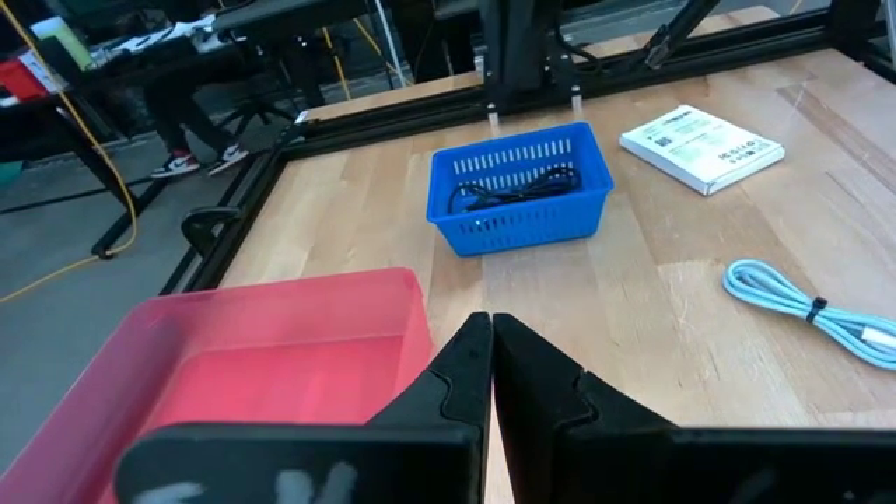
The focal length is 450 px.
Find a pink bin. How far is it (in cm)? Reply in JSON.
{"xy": [303, 350], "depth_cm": 38.2}
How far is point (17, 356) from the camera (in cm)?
186.0
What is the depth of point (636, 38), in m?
0.644
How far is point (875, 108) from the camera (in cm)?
43.0
